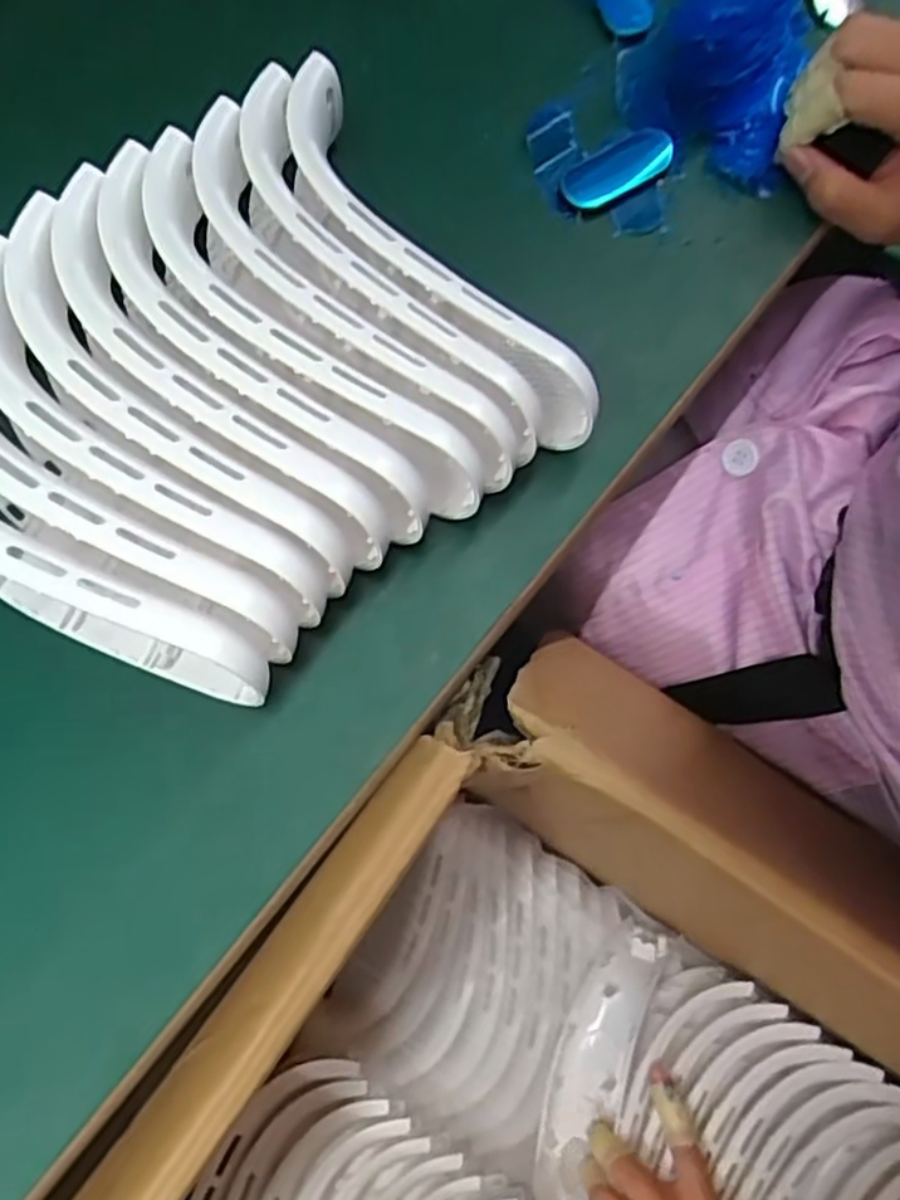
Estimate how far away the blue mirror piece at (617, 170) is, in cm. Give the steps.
Opposite edges: (563, 200), (672, 140)
Actual span ≈ 5.9 cm
Apparent span = √((672 - 563)² + (200 - 140)²) = 124 px
Focal length ≈ 840 px
Depth = focal length × actual span / apparent span = 840 × 5.9 / 124 = 40.0 cm
